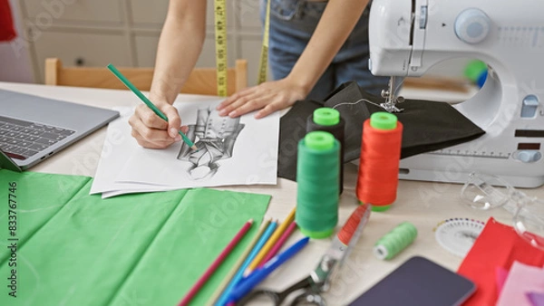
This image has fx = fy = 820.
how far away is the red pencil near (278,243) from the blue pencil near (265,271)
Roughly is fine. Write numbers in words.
Six centimetres
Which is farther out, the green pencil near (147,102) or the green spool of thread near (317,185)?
The green pencil
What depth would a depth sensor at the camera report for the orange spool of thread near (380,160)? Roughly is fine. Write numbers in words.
Ninety-six centimetres
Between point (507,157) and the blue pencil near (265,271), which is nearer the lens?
The blue pencil near (265,271)
